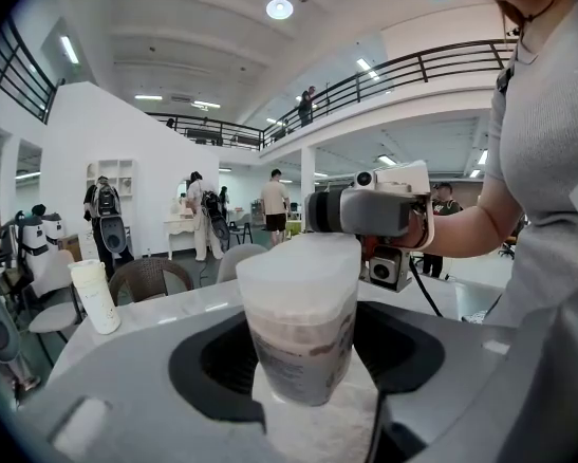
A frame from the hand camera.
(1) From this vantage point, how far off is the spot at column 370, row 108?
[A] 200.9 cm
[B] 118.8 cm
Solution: A
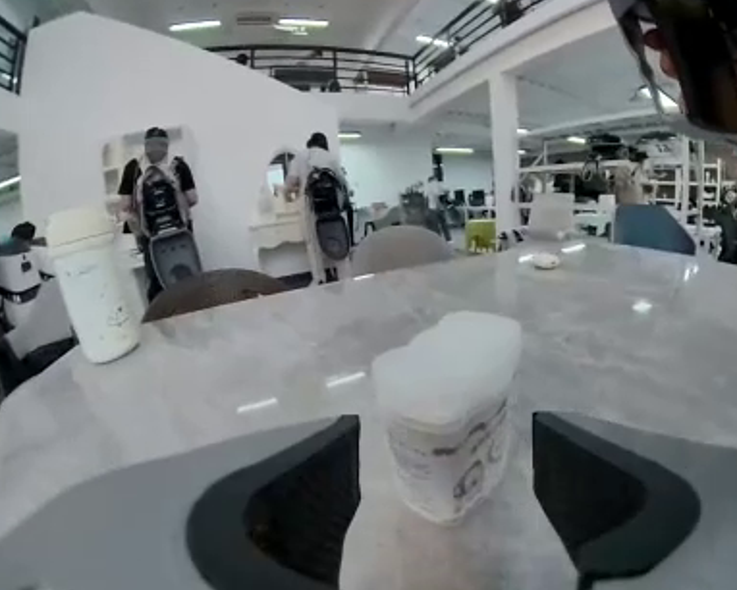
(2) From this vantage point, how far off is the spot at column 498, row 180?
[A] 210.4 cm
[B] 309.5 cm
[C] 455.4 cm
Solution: B
